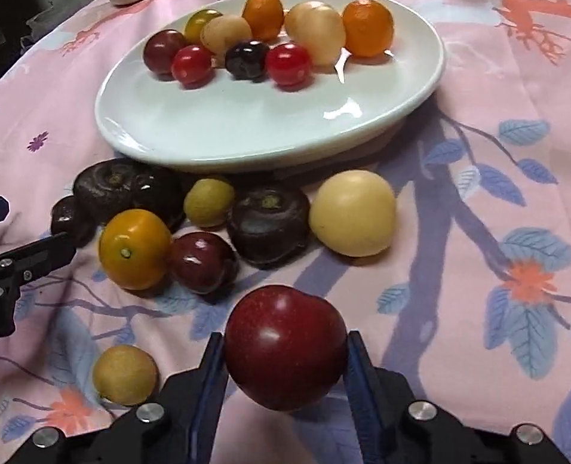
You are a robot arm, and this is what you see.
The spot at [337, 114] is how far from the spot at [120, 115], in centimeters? 15.4 centimeters.
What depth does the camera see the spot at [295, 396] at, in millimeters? 100 millimeters.
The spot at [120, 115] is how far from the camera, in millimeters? 240 millimeters.
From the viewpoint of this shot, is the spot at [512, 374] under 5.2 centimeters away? No.
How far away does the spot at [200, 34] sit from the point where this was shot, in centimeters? 27.2 centimeters.
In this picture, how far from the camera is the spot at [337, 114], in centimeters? 21.9 centimeters.
